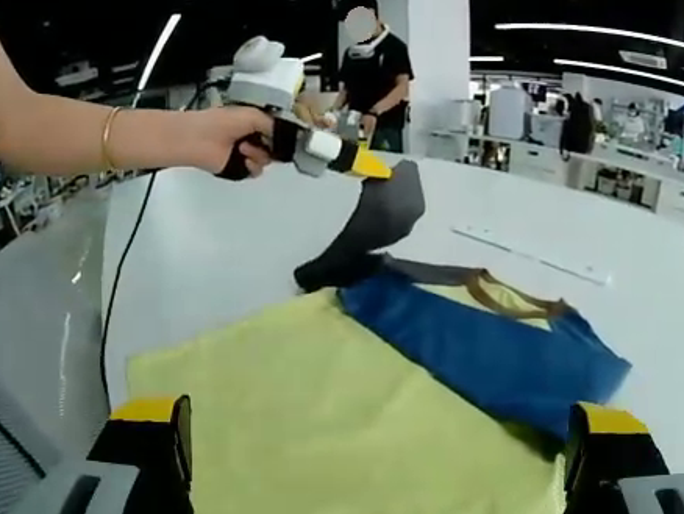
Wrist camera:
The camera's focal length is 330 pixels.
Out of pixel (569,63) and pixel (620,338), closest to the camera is pixel (620,338).
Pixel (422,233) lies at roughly 0.568 metres from the camera.
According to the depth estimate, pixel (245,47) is 0.264 metres from the camera.
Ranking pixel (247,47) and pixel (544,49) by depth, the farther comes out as pixel (544,49).
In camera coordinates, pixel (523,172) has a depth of 2.060 metres.
